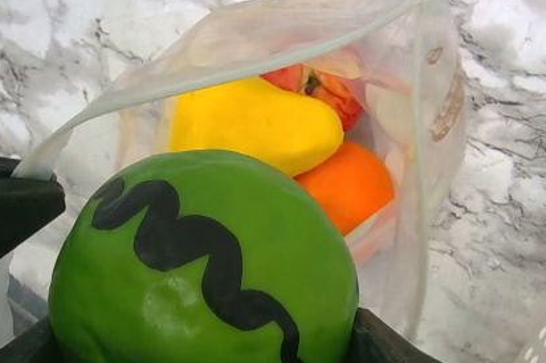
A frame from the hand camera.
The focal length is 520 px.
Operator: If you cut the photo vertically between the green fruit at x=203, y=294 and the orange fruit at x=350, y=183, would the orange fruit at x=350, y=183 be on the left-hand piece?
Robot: no
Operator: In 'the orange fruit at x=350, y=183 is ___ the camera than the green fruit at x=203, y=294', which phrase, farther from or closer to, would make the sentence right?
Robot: farther from
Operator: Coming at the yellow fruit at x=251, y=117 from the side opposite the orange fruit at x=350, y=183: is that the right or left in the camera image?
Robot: left
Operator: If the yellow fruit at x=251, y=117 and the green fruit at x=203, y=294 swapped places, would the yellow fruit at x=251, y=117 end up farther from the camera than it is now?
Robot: no
